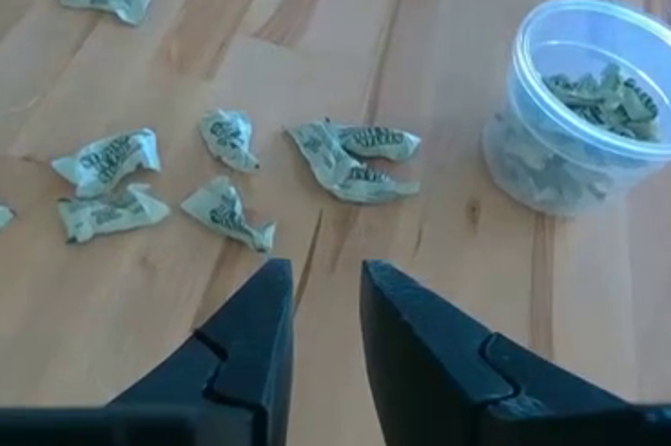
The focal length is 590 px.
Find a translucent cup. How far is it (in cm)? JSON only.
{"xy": [566, 165], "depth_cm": 29.6}
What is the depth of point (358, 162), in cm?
33.0
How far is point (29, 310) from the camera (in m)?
0.274
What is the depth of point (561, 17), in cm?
31.7
